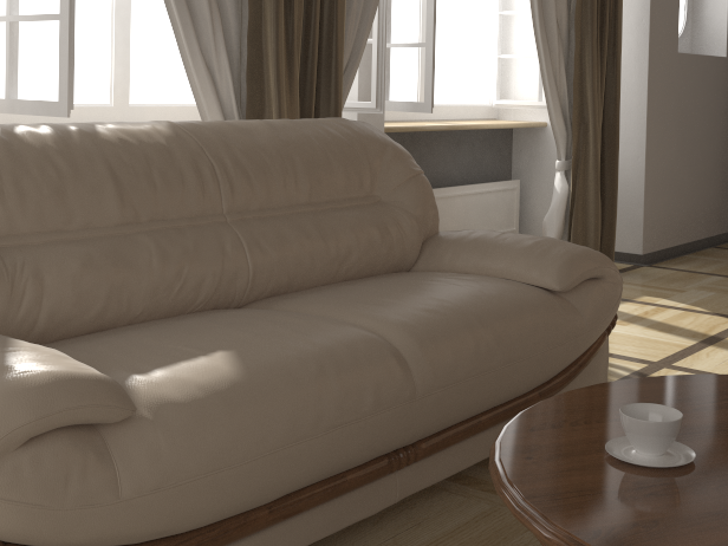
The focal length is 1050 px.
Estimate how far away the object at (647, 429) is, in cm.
178.0
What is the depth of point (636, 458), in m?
1.77
